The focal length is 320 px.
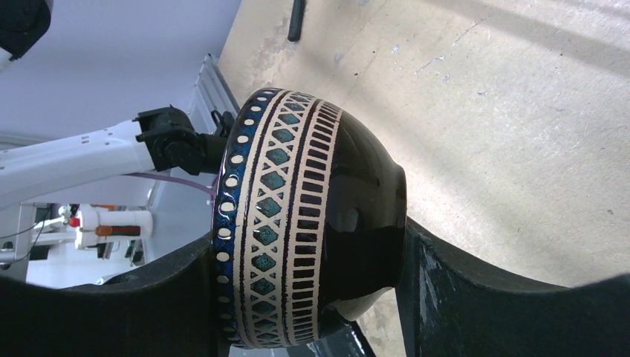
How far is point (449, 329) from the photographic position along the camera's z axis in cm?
7.7

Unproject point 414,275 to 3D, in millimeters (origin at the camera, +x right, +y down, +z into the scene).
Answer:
(30, 29, 103)

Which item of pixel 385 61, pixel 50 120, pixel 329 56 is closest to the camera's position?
pixel 385 61

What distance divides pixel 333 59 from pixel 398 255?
328mm

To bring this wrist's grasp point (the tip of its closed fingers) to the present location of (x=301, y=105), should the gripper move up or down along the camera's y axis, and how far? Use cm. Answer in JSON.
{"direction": "up", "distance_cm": 4.3}

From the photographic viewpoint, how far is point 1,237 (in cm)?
95.9

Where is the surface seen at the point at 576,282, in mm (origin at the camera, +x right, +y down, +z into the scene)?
(161, 62, 200)

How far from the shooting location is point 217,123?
584 millimetres

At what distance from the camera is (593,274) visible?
19.4cm

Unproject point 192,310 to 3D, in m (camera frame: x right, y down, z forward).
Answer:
(-0.032, 0.031, 0.079)

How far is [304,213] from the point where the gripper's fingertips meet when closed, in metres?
0.05

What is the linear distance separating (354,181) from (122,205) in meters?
1.02

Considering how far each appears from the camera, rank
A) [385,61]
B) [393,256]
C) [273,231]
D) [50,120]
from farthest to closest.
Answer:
[50,120]
[385,61]
[393,256]
[273,231]

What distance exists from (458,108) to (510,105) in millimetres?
40

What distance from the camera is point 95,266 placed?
202.3 cm

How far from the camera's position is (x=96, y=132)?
16.76 inches

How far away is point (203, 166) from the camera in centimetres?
48.2

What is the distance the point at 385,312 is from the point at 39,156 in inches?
17.44

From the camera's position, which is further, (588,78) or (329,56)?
(329,56)

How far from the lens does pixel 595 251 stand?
195mm

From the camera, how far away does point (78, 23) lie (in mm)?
559

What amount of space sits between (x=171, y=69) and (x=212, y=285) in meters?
0.71

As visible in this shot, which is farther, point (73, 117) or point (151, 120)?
point (73, 117)

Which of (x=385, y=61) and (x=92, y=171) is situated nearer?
(x=385, y=61)

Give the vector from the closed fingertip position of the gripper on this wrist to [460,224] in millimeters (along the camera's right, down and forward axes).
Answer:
(114, 17, 109)

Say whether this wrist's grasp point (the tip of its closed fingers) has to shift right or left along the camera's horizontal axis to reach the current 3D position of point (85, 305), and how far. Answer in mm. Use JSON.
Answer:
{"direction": "left", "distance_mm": 32}

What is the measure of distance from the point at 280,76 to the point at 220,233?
1.395 feet
